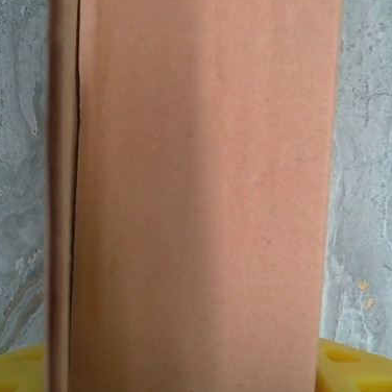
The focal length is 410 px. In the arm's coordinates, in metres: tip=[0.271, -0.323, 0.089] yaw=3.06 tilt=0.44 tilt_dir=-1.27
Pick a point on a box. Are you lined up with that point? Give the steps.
Box: pixel (198, 216)
Spot straight below the gripper: (188, 358)
Offset right in the picture ≈ 0.008 m
Offset up in the picture ≈ 0.035 m
Picture right, in the arm's axes = (cos(yaw), sin(yaw)) = (cos(3.06), sin(3.06)) = (-0.997, 0.082)
Picture up, in the arm's axes = (-sin(yaw), cos(yaw)) = (-0.082, -0.997)
Move = offset right × picture right + offset up × picture up = 0.008 × (-0.997, 0.082) + 0.035 × (-0.082, -0.997) = (-0.011, -0.034) m
Target = tip + move = (0.271, -0.323) + (-0.011, -0.034) = (0.260, -0.357) m
Distance to move = √((-0.011)² + (-0.034)²) = 0.036 m
Lined up (within 0.02 m)? 0.036 ≥ 0.02, so no
